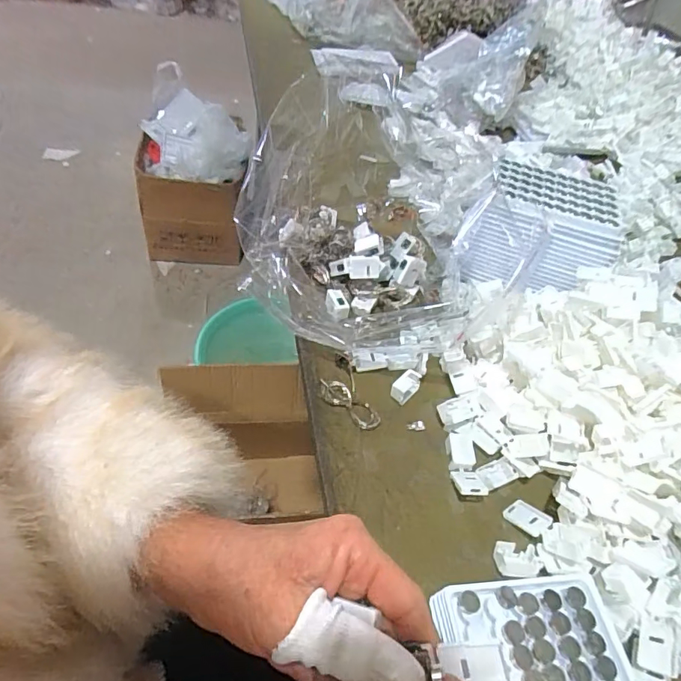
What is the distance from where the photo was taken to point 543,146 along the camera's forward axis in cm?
72.3

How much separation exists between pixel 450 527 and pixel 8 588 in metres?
0.253

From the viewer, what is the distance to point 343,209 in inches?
20.94

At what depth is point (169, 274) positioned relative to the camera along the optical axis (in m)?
1.471

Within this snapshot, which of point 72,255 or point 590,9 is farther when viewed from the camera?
point 72,255

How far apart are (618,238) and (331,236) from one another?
0.265m

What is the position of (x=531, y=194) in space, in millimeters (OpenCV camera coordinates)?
(179, -136, 457)

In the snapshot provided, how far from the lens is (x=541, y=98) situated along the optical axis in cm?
77.4

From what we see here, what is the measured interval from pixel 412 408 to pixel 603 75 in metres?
0.886

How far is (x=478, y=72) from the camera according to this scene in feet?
2.356

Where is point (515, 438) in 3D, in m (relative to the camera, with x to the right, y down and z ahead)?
(0.132, 0.074, 0.368)

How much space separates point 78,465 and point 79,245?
1527 mm

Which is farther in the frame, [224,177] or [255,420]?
[224,177]

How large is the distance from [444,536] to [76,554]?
0.222 meters

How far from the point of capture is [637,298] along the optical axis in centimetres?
40.7

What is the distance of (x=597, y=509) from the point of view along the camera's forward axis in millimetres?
323

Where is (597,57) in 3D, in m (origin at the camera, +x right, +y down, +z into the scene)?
(0.517, -0.570, 0.984)

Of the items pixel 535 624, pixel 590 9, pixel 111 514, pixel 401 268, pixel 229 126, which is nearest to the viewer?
pixel 111 514

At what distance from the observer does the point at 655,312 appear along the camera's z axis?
0.408 meters

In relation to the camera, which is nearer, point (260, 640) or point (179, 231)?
point (260, 640)

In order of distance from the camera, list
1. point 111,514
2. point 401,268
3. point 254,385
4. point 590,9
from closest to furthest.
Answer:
point 111,514 → point 401,268 → point 254,385 → point 590,9

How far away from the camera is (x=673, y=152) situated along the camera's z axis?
72.8 cm

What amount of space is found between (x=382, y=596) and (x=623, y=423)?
22.4cm
